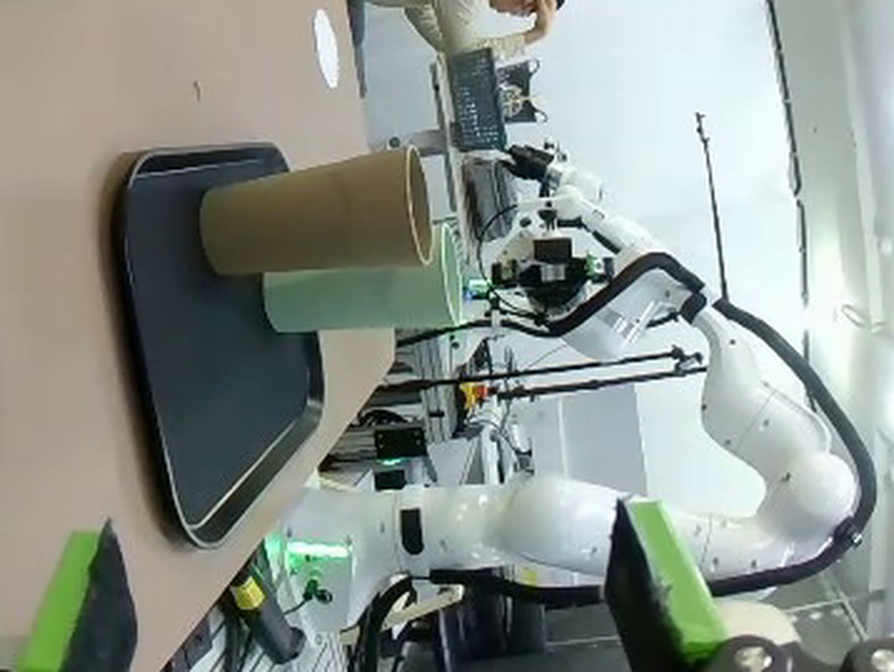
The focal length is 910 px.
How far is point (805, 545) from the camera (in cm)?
97.3
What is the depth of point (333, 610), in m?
1.05
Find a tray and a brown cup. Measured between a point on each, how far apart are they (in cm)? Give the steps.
Tray: pixel (233, 388), depth ≈ 66.3 cm
Brown cup: pixel (360, 211), depth ≈ 60.2 cm
Offset across the image ≈ 16.3 cm
Depth offset = 66.3 − 60.2 = 6.1 cm
Distance = √(offset across the image² + depth offset²) = √(16.3² + 6.1²) = 17.4 cm
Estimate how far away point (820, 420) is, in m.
1.07
